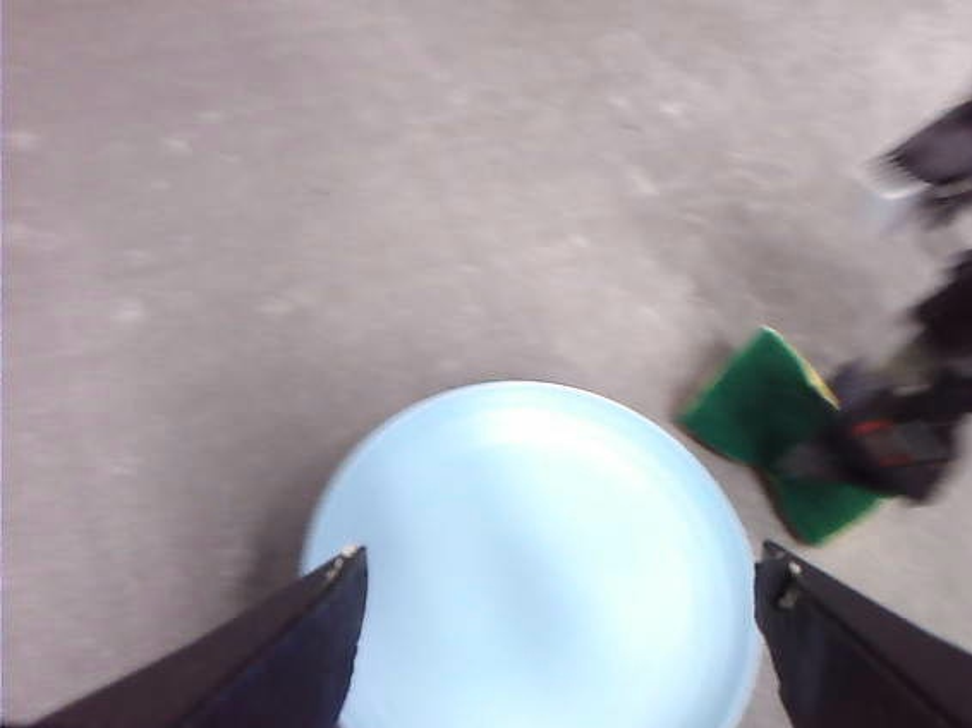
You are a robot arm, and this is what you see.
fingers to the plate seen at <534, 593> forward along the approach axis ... 8 inches
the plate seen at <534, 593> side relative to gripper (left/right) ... left
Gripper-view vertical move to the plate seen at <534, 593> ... down
